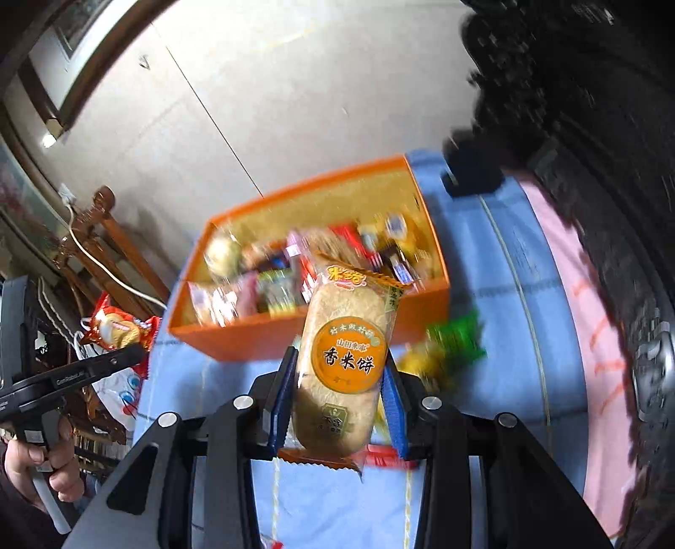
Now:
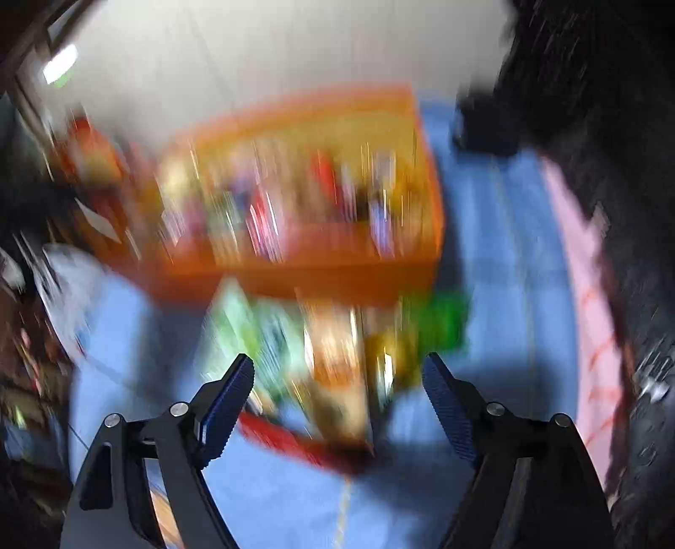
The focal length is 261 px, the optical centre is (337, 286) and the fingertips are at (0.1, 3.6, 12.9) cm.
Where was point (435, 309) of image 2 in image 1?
[452, 326]
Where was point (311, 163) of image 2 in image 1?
[335, 227]
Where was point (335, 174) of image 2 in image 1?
[356, 233]
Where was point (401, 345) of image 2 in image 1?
[432, 360]
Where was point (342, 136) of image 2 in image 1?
[356, 201]
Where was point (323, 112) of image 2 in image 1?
[336, 182]
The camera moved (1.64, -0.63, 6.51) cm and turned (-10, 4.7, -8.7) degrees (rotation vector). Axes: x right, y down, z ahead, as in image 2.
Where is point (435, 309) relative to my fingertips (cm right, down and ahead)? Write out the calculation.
Match in image 1: (452, 326)
Lens distortion: too large to triangulate
Estimated depth: about 18.1 cm
Right of the camera: about 7.2 cm
Down from the camera: about 1.7 cm
Offset = (right, down, depth) - fingertips = (7.2, 1.7, 18.1) - (0.1, 3.6, 12.9) = (7.1, -1.9, 5.2) cm
Between the fingers? no
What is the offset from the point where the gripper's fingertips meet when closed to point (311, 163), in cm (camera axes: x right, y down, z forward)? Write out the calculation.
Match in image 1: (335, 227)
Lens distortion: too large to triangulate
Estimated depth: about 22.8 cm
Right of the camera: about -2.4 cm
Down from the camera: about -11.7 cm
Offset = (right, down, depth) - fingertips = (-2.4, -11.7, 22.8) - (0.1, 3.6, 12.9) = (-2.5, -15.3, 9.9) cm
Between the fingers? no
